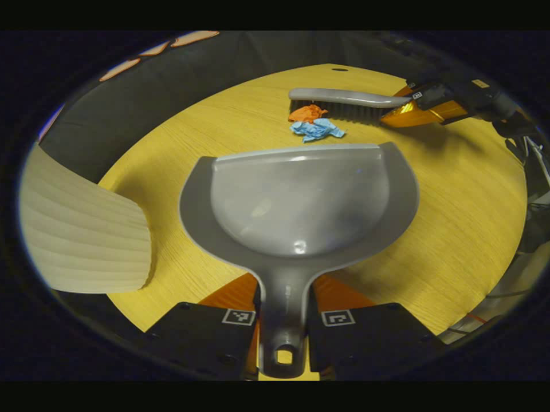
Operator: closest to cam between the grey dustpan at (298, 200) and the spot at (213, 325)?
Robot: the spot at (213, 325)
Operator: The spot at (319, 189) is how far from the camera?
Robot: 18.4 cm
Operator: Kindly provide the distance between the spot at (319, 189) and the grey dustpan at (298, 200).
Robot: 2.6 cm
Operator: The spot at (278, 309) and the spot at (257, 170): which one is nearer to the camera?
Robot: the spot at (278, 309)
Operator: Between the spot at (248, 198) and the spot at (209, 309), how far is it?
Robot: 13.6 cm
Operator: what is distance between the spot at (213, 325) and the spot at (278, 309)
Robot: 4.7 cm
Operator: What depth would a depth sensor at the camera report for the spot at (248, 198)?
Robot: 19.3 cm
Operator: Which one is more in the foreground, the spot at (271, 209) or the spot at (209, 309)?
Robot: the spot at (209, 309)
